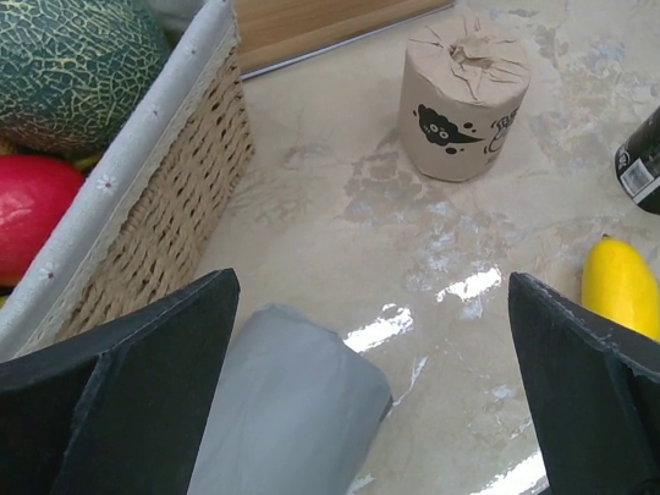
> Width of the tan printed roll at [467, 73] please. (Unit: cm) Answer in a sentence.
The tan printed roll at [467, 73] is roughly 10.1 cm across.
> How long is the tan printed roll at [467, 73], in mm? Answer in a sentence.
Based on the photo, the length of the tan printed roll at [467, 73] is estimated at 148 mm.
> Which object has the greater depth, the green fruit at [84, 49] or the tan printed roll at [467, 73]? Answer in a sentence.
For the green fruit at [84, 49] versus the tan printed roll at [467, 73], the deeper object is the tan printed roll.
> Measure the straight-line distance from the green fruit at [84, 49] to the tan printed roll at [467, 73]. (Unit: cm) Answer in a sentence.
The green fruit at [84, 49] and the tan printed roll at [467, 73] are 25.9 cm apart.
